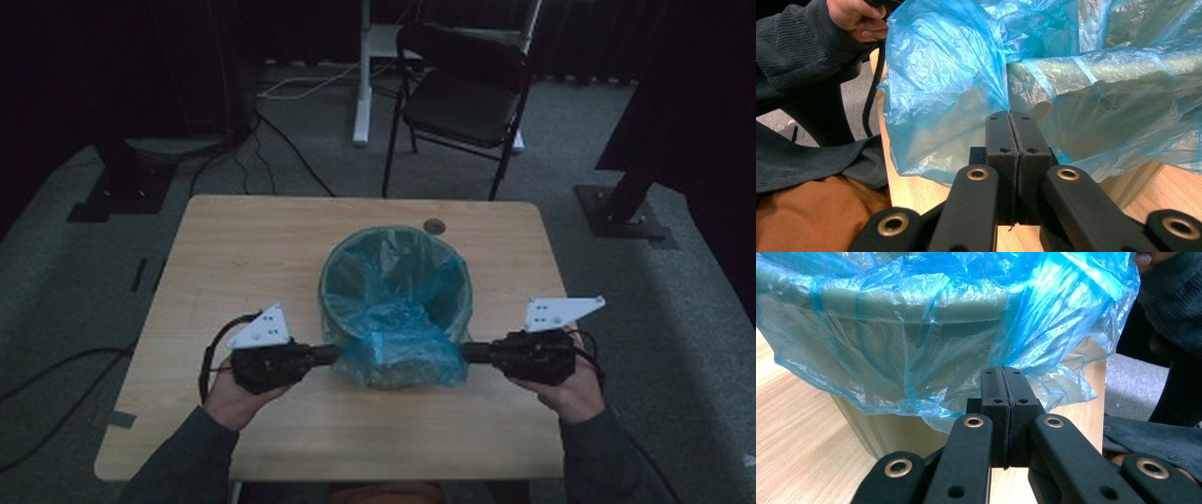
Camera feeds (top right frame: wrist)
Prompt: Estimate how far from the lens the bag near <950, 68> is.
Response: 125 millimeters

Prompt: Farther one, the spot at <767, 55> or the spot at <852, 6>?
Response: the spot at <767, 55>

Prompt: What distance separates the spot at <810, 10> from the camera?
Response: 330 millimeters

Prompt: Could you estimate how far the spot at <1198, 178> is from the camera?
Response: 260 millimeters

Prompt: Is the camera closer to the spot at <790, 127> than to the spot at <1071, 85>? Reply YES or NO.
Response: NO

Prompt: what is distance of the spot at <794, 70> to the camera
Response: 374 millimeters

